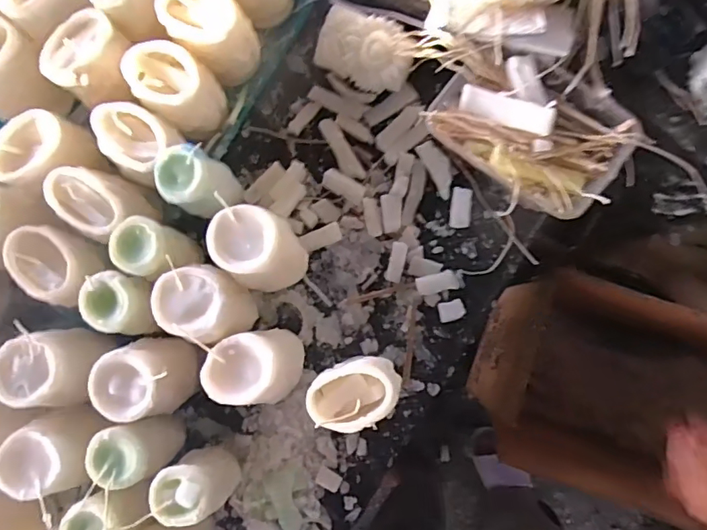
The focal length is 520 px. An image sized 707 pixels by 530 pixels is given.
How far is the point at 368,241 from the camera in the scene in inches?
21.39

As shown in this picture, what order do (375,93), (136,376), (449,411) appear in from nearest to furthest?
(136,376), (375,93), (449,411)

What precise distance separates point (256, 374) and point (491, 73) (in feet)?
1.136

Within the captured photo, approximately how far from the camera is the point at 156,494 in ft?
1.386

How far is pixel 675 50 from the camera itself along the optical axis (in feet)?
1.622

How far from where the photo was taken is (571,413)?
2.668 ft

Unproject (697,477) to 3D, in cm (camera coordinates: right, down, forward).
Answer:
(34.0, 21.0, 51.4)

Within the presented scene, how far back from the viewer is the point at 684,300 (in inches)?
34.80

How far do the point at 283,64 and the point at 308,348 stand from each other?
30.7cm

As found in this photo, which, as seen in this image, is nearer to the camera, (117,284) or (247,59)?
(117,284)

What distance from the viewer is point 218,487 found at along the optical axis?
44.6 centimetres

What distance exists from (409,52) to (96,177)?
31.8 centimetres

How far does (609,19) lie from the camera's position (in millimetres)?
488

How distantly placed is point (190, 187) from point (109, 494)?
26.4cm

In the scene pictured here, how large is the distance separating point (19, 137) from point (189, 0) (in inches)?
7.92

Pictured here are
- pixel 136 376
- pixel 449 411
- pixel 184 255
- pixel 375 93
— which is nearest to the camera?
pixel 136 376

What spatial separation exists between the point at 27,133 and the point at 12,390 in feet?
0.768

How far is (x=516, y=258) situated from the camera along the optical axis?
0.539 meters

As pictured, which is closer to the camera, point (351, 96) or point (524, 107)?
point (524, 107)

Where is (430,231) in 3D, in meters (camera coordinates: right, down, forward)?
(0.081, -0.035, 0.542)

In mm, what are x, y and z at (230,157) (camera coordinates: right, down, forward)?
(-133, -116, 562)

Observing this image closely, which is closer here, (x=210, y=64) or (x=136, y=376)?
(x=136, y=376)

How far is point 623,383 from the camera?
80.3 cm
